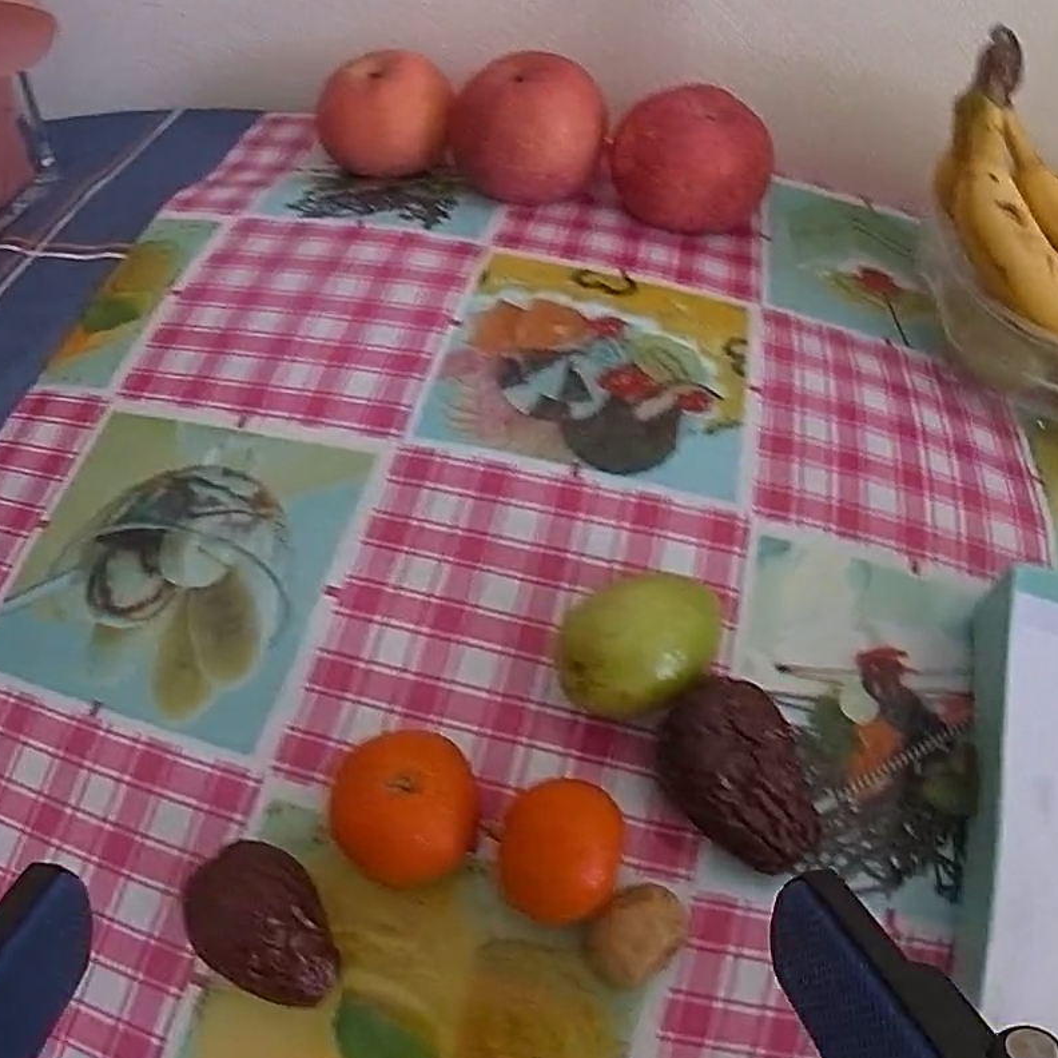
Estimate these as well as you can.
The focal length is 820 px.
[request] Which has the narrower real-world width, the small dark brown fruit at x=262, y=923 or the little tan nut-like fruit at x=633, y=931?
[reply] The little tan nut-like fruit.
[request] quick one: does the larger dark brown fruit at x=739, y=786 move right or left to get to the small dark brown fruit at x=262, y=923?
[reply] Left.
[request] Is the green fruit at x=637, y=641 too wide for fingers limited to a 2 cm opening?
[reply] Yes.
[request] Imagine sliding the green fruit at x=637, y=641 to where the small dark brown fruit at x=262, y=923 is: how far left/right, up/down and forward/back does it go, by the camera's axes? Roughly is fine.
[reply] Left: 9 cm, down: 7 cm and back: 2 cm.
[request] Quick one: in the image, is the little tan nut-like fruit at x=633, y=931 right of the small dark brown fruit at x=262, y=923 or left of it?
[reply] Right.
[request] In the wrist camera image, which vertical direction is the little tan nut-like fruit at x=633, y=931 from the green fruit at x=637, y=641? Reply with down or up.
[reply] Down.
